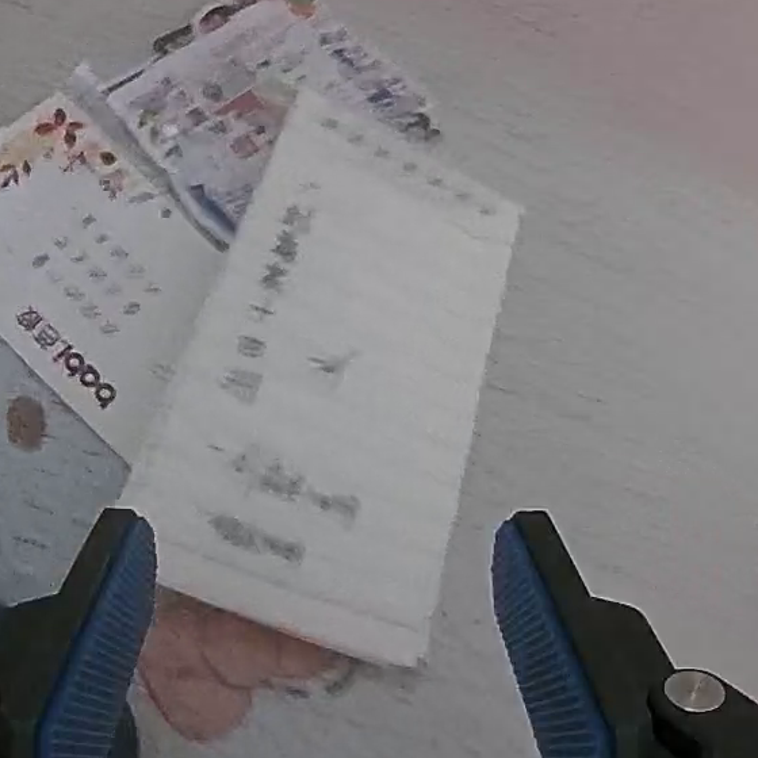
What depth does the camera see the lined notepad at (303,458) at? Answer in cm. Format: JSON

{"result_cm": 17.3}

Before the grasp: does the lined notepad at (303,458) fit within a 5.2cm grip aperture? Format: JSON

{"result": false}

